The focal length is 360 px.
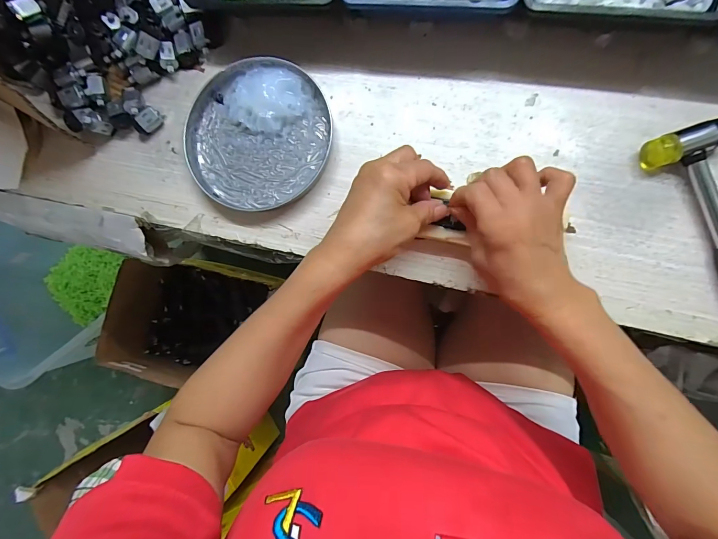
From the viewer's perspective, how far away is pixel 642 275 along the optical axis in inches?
12.33

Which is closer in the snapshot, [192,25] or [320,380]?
[192,25]

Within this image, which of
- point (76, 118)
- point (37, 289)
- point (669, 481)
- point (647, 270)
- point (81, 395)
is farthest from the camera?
point (81, 395)

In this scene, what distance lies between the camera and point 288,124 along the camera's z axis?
1.167 ft

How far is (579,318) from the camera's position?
25.9cm

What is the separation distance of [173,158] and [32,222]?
19.4 centimetres

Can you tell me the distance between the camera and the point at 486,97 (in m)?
0.34

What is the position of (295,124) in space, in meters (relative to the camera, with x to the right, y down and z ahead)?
(-0.063, -0.143, 0.355)

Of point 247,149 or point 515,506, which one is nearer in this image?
point 515,506

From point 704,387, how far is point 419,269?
1.604 feet

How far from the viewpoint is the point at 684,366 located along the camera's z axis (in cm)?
52.8

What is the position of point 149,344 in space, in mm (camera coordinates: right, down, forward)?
(-463, 165, 776)

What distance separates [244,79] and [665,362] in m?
0.69

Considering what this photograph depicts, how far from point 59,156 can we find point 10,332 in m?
0.81

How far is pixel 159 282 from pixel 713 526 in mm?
858

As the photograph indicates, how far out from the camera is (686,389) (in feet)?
1.74

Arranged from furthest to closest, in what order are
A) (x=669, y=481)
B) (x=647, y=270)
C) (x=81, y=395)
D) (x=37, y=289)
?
(x=81, y=395), (x=37, y=289), (x=647, y=270), (x=669, y=481)

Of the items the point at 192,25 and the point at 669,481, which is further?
the point at 192,25

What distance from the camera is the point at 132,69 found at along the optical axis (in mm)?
359

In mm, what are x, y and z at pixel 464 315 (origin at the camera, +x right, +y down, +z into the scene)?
(153, 67, 521)

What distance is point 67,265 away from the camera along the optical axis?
1035 millimetres

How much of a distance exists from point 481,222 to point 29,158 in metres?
0.46

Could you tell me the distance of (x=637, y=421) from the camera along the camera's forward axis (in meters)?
0.25
